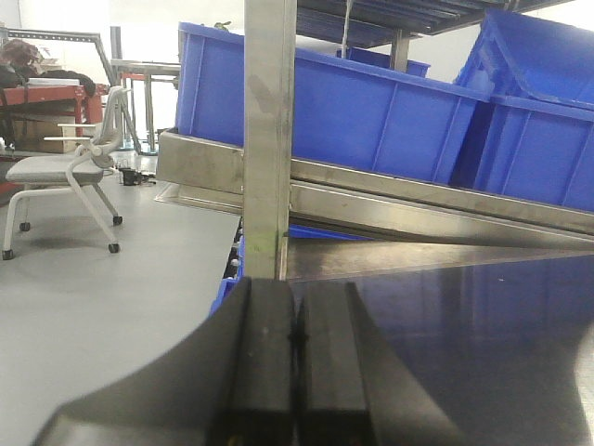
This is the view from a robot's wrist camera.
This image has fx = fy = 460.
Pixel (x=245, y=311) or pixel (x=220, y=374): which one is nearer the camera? pixel (x=220, y=374)
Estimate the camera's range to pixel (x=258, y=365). 0.083 meters
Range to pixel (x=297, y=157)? 0.687 meters
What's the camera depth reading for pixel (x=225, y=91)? 0.689 meters
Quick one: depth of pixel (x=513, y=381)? 0.342 meters
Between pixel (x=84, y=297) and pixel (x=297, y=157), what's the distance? 1.679 meters
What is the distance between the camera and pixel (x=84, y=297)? 2.021 meters
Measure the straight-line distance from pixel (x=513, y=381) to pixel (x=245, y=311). 0.319 meters
